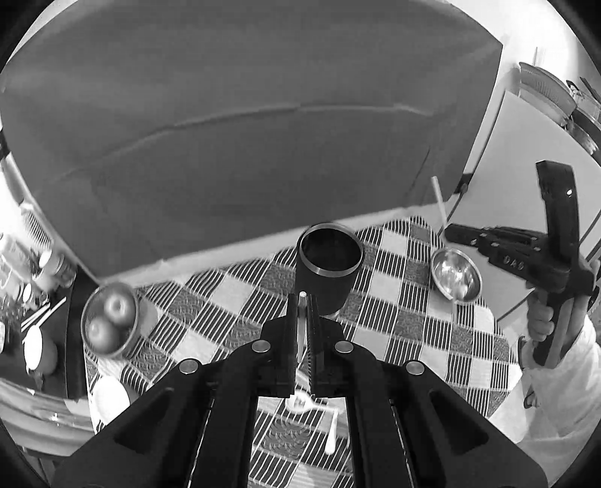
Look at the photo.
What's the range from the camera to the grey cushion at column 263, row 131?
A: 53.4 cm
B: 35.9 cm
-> B
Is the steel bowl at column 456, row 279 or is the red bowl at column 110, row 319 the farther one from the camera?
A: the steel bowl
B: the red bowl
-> A
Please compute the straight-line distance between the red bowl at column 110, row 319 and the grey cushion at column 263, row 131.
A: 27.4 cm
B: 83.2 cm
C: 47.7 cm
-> C
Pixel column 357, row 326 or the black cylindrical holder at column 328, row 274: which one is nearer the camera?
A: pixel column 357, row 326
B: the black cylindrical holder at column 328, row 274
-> B
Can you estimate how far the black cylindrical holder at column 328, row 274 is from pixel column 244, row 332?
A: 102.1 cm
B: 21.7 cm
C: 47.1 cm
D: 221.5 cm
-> B
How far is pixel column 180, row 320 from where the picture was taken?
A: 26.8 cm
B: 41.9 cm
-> B
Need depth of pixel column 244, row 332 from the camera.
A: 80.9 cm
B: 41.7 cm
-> B
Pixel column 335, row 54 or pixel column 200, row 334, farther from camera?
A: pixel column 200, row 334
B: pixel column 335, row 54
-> A
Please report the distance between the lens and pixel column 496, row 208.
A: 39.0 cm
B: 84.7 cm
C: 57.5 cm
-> C
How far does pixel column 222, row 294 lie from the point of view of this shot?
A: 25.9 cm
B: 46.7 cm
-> B
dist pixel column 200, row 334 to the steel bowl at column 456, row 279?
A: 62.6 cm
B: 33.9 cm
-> A
